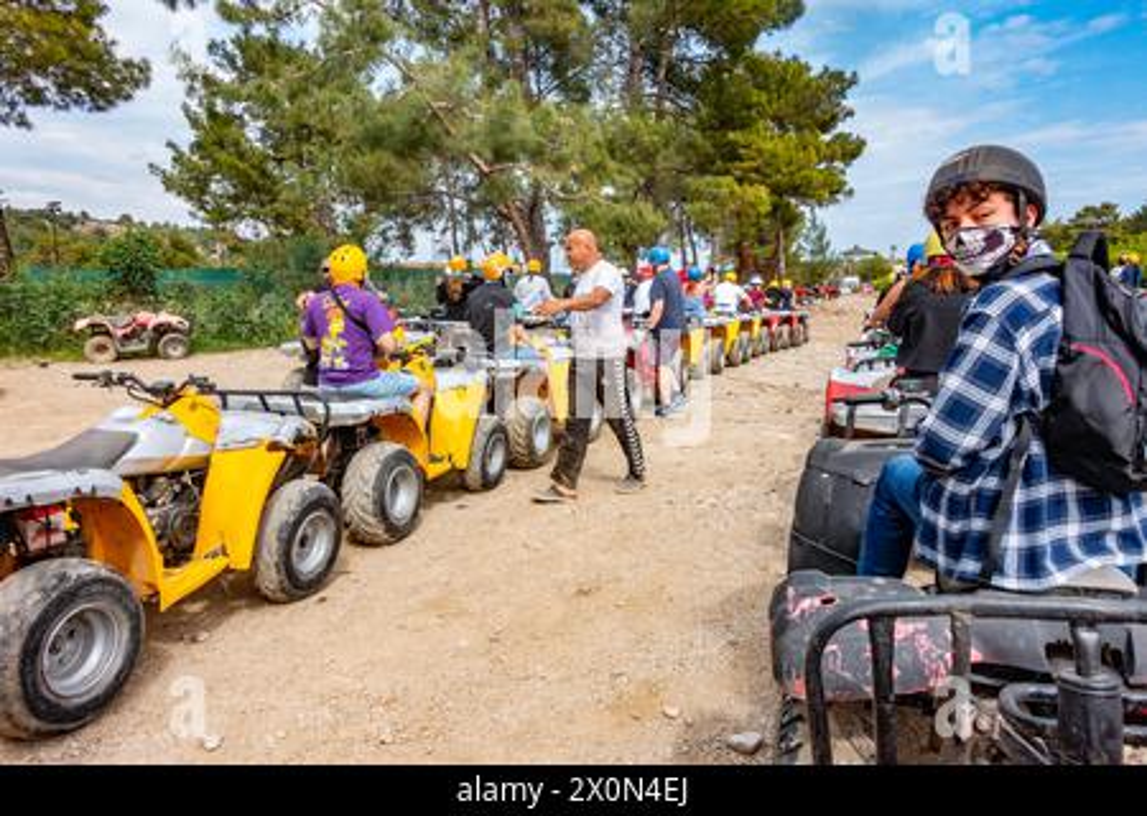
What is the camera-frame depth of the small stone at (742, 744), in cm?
266.6
